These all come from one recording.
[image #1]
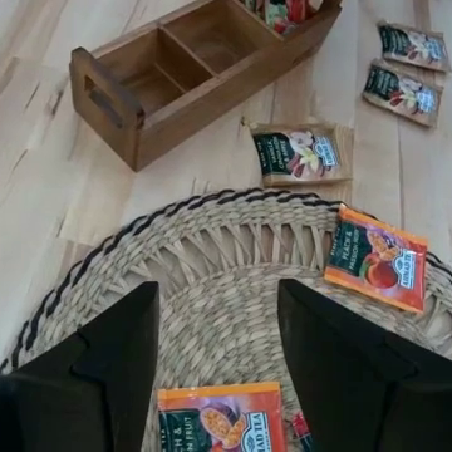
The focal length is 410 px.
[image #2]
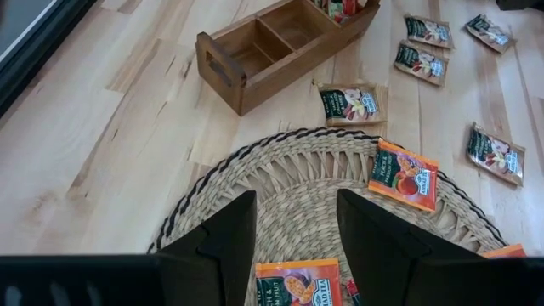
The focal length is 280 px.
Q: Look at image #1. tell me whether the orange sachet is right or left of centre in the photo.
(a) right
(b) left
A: (a)
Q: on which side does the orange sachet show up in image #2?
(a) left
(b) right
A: (b)
